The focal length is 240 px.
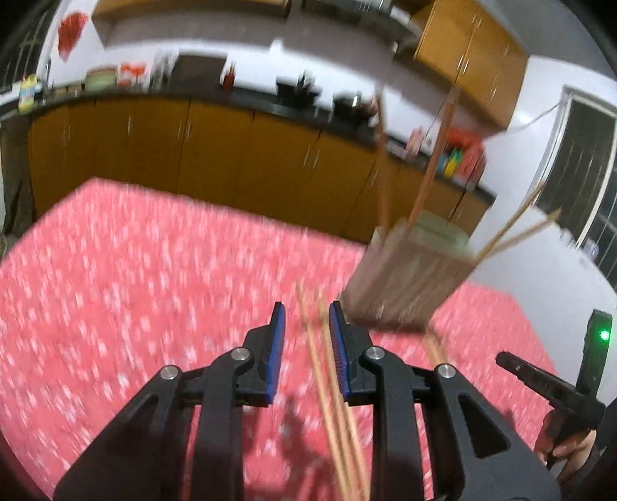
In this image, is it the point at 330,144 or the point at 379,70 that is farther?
the point at 379,70

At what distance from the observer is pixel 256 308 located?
0.26 m

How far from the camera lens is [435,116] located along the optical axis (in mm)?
1638

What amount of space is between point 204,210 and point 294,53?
166.5 cm

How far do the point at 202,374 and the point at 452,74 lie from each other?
2.00 metres

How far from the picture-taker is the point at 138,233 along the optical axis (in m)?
0.28

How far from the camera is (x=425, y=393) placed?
2.46 inches

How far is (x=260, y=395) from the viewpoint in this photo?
2.46 inches

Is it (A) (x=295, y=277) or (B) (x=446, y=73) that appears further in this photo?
(B) (x=446, y=73)

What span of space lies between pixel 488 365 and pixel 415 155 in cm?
188.3

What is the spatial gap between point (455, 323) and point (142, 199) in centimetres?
61.3

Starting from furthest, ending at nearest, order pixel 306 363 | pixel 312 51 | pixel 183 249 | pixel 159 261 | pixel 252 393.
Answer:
pixel 312 51 > pixel 183 249 > pixel 159 261 > pixel 306 363 > pixel 252 393

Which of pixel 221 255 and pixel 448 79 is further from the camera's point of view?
pixel 448 79

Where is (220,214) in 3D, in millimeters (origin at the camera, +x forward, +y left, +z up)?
(380, 148, 62)

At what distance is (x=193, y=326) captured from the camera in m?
0.21

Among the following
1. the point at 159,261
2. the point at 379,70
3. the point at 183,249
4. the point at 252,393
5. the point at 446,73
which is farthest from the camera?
the point at 379,70

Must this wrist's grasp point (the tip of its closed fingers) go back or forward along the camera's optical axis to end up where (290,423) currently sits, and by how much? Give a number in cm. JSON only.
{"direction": "forward", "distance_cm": 3.8}

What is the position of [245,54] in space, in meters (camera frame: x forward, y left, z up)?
(1.251, 0.456, 1.456)

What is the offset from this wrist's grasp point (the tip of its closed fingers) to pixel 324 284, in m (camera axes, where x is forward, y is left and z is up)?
(0.208, -0.025, -0.012)

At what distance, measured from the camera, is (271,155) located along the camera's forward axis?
4.114 ft

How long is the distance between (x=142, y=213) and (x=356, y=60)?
185.6 cm

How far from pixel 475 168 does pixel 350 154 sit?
1238 millimetres

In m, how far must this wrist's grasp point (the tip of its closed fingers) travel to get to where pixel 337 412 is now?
0.14

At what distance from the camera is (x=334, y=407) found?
19.3cm

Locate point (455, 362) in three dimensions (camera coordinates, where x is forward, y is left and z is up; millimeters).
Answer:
(285, -228, -172)

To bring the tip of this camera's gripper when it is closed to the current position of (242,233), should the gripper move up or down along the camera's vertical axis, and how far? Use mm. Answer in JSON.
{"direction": "up", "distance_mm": 63}

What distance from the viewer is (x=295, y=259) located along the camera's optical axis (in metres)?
0.36
